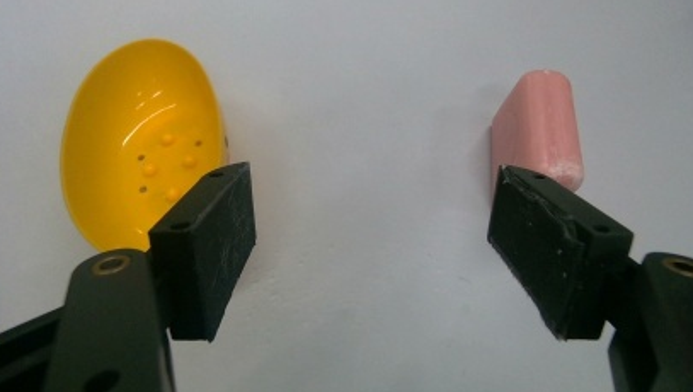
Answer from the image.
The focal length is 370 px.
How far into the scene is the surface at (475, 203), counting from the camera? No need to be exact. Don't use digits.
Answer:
Twenty-three centimetres.
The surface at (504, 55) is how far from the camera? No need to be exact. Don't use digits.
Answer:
Twenty-nine centimetres.
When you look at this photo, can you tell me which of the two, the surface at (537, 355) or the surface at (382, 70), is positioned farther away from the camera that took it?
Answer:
The surface at (382, 70).
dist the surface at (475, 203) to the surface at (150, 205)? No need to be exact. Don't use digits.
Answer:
Nineteen centimetres.
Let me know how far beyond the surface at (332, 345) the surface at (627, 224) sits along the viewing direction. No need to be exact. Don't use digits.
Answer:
Four centimetres.
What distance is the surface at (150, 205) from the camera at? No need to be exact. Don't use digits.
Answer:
Twenty centimetres.
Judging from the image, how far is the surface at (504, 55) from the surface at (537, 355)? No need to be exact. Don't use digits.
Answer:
Twenty-two centimetres.
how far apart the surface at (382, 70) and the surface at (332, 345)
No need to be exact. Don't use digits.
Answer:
Twenty centimetres.
